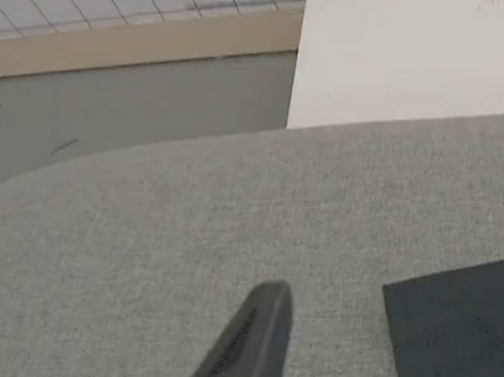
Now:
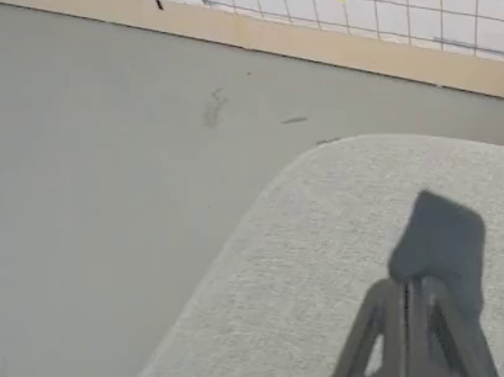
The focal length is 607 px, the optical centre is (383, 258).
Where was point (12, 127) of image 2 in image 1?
out of view
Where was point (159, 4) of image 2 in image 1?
out of view
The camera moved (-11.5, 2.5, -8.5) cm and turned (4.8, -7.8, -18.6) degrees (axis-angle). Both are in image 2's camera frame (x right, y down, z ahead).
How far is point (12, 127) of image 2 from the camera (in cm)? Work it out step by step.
Same point in image 1: out of view, so can't triangulate
Depth by eye ≈ 99.8 cm
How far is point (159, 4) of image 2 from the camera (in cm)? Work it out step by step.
Same point in image 1: out of view, so can't triangulate
Depth by eye ≈ 105.0 cm
